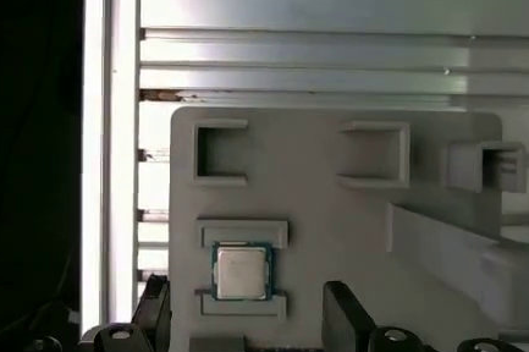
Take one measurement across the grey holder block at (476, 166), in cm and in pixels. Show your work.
Physical span ≈ 4.7 cm
Opposite edges: (442, 166), (525, 166)
Span in the image = 525 − 442 = 83 px
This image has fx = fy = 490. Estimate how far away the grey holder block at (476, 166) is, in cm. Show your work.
Distance from the camera = focal length × physical span ÷ span in the image = 490 × 4.7 ÷ 83 = 27.7 cm
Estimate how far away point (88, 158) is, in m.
0.32
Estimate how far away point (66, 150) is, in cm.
116.3
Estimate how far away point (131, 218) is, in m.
0.32
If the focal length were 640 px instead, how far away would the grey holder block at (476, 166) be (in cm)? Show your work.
Distance from the camera = focal length × physical span ÷ span in the image = 640 × 4.7 ÷ 83 = 36.2 cm
